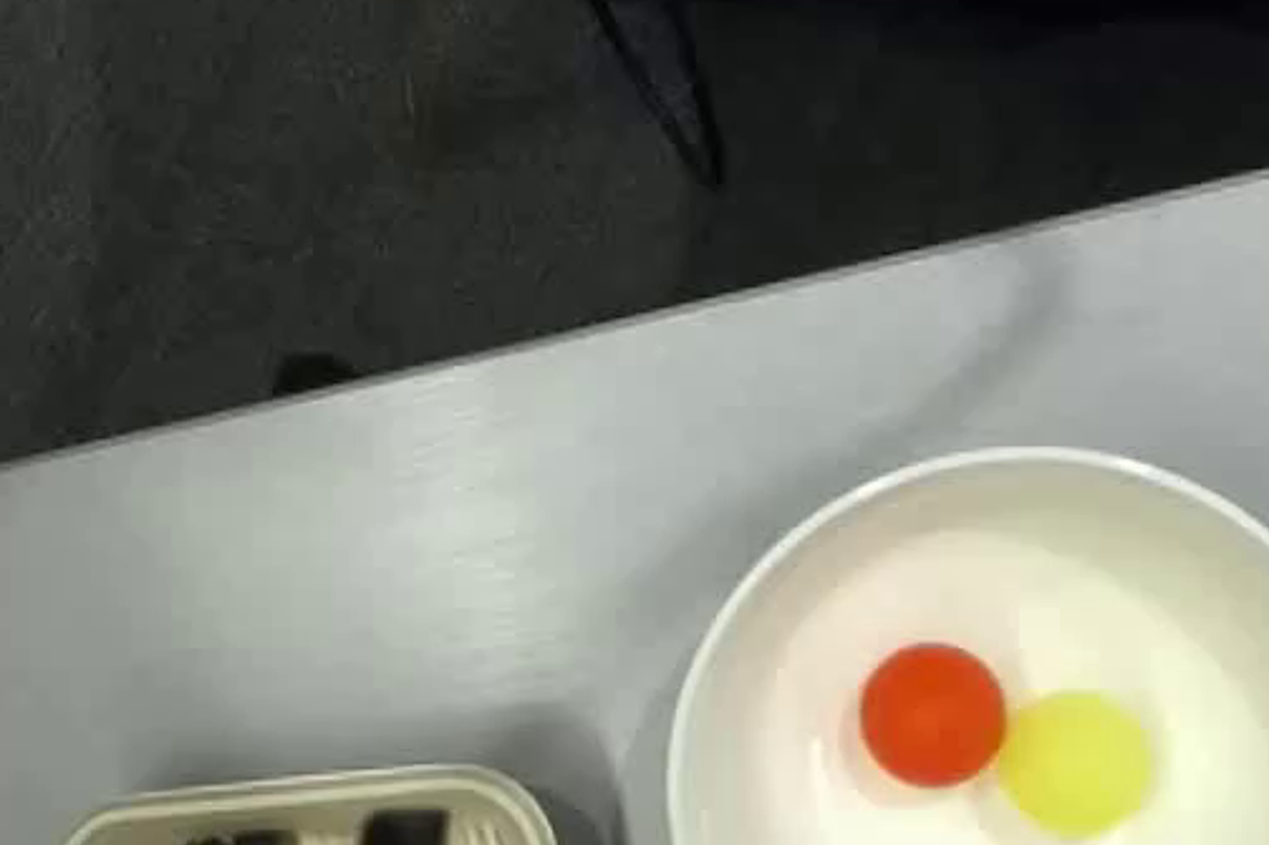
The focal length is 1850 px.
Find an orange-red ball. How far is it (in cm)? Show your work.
Position in the image: (929, 707)
Edge pixels: (901, 652), (965, 781)
Apparent span = √((965 - 901)² + (781 - 652)²) = 144 px
Physical span ≈ 3.9 cm
Distance from the camera = focal length × physical span / apparent span = 1850 × 3.9 / 144 = 50.1 cm
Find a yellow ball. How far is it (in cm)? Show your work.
Position in the image: (1073, 770)
Edge pixels: (1024, 709), (1129, 815)
Apparent span = √((1129 - 1024)² + (815 - 709)²) = 149 px
Physical span ≈ 3.9 cm
Distance from the camera = focal length × physical span / apparent span = 1850 × 3.9 / 149 = 48.4 cm
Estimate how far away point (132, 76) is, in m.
1.393
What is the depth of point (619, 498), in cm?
54.9
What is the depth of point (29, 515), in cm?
58.7
